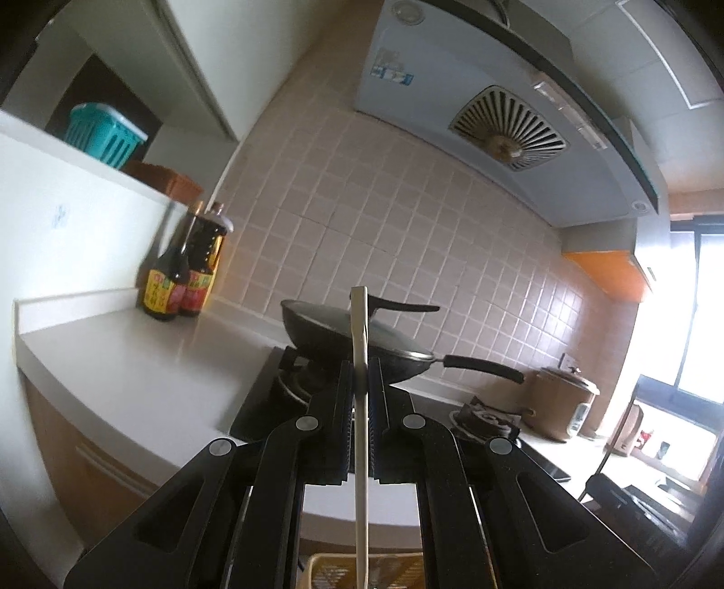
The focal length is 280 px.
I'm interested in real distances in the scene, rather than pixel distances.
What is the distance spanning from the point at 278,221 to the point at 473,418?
2.429ft

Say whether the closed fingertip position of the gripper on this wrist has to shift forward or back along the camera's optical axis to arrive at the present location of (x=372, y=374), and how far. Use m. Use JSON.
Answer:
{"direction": "back", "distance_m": 0.021}

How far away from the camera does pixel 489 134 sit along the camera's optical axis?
0.62 meters

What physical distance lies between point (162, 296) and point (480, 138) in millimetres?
918

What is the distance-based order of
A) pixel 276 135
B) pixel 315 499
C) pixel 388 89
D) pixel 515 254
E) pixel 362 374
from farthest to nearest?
pixel 515 254
pixel 276 135
pixel 388 89
pixel 315 499
pixel 362 374

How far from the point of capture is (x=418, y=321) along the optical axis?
2.773 ft

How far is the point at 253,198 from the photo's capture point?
0.73 m

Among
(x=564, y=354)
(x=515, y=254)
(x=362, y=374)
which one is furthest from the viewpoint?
(x=564, y=354)

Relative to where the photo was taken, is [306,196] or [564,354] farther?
[564,354]

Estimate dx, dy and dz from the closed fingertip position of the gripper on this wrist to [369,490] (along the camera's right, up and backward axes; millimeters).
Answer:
(10, -198, -153)

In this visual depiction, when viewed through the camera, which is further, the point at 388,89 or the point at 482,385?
the point at 482,385

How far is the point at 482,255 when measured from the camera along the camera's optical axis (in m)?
0.86

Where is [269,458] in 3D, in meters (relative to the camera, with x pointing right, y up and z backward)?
(-0.024, -0.042, -0.063)

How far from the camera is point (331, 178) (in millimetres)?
762

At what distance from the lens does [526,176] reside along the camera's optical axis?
2.484ft

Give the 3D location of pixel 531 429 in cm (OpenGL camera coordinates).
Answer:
(60.7, -46.0, -78.3)

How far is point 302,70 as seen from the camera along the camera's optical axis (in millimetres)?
701

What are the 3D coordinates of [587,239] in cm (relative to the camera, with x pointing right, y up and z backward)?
(86.9, 23.3, -79.5)

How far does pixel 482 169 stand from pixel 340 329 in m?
0.78

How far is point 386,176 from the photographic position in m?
0.79

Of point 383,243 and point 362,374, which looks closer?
point 362,374

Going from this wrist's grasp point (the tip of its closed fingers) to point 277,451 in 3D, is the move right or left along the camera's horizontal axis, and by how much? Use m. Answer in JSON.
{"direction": "left", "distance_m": 0.023}

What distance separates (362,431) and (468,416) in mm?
592

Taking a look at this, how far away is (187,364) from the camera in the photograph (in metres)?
0.39

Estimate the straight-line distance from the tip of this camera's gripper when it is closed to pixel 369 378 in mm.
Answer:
24

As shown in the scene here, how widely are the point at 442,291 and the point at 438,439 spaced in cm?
81.5

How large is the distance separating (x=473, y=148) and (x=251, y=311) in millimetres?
865
